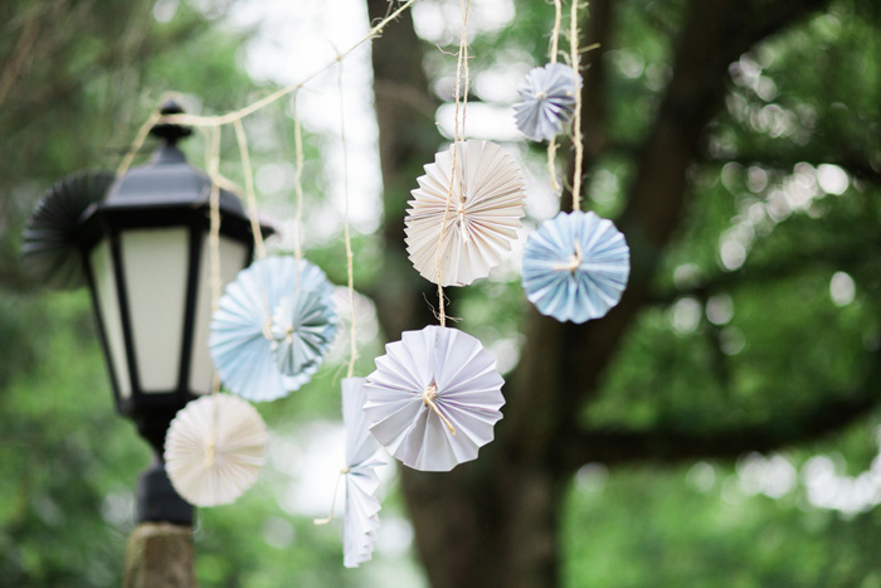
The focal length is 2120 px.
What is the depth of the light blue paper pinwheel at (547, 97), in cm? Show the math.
Edge pixels: (548, 62), (548, 141)
Physical span: about 6.6 cm
Span in pixels = 141 - 62 = 79 px
Distance from the camera = focal length * physical span / span in pixels = 2120 * 6.6 / 79 = 177.1 cm
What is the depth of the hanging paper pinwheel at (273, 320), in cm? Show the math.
Edge pixels: (271, 256), (271, 401)
Physical span: about 13.1 cm
Span in pixels = 401 - 256 = 145 px
Distance from the camera = focal length * physical span / span in pixels = 2120 * 13.1 / 145 = 191.5 cm
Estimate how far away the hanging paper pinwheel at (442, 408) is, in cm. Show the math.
Edge pixels: (434, 325), (434, 472)
Physical span: about 11.4 cm
Span in pixels = 472 - 325 = 147 px
Distance from the camera = focal length * physical span / span in pixels = 2120 * 11.4 / 147 = 164.4 cm
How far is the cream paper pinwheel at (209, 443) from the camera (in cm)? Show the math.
Edge pixels: (216, 393), (216, 506)
Physical span: about 10.5 cm
Span in pixels = 506 - 393 = 113 px
Distance from the camera = focal length * physical span / span in pixels = 2120 * 10.5 / 113 = 197.0 cm
